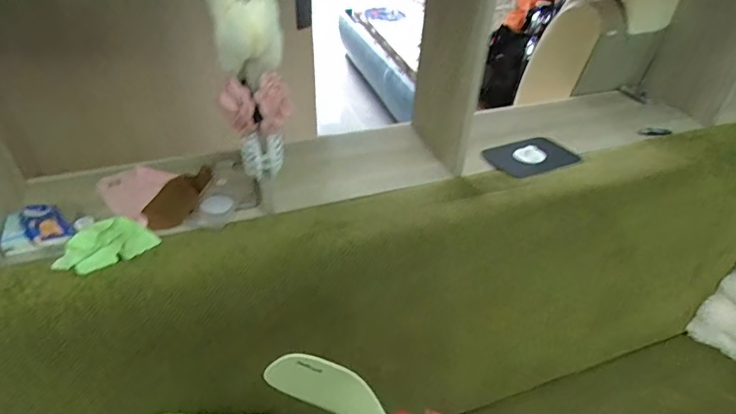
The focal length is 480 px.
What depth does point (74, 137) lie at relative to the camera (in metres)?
1.008

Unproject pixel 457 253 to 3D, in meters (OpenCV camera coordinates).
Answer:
(0.154, 0.080, 0.824)

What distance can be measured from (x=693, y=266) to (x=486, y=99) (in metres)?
1.031

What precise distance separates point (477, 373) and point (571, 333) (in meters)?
0.243

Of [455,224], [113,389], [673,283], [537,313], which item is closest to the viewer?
[113,389]

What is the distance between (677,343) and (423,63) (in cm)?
88.7

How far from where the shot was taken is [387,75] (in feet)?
8.543

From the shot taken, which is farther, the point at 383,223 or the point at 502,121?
the point at 502,121

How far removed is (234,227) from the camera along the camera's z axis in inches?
30.54

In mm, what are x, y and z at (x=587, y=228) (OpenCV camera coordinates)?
(425, 42, 920)

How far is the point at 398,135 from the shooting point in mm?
1045

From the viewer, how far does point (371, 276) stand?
760mm

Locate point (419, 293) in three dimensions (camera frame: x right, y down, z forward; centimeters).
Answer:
(8.8, 14.8, 81.4)

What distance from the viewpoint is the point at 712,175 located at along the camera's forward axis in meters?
1.008

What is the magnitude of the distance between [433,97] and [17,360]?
31.69 inches

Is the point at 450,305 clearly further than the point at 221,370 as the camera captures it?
Yes

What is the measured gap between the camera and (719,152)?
1.015m

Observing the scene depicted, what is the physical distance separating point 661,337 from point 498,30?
4.451 feet

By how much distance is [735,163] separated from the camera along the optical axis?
1.011 meters

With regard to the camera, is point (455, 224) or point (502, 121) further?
point (502, 121)

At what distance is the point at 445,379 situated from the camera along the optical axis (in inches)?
35.70

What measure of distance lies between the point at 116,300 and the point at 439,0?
685 millimetres

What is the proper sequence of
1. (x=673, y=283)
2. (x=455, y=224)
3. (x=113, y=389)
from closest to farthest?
1. (x=113, y=389)
2. (x=455, y=224)
3. (x=673, y=283)
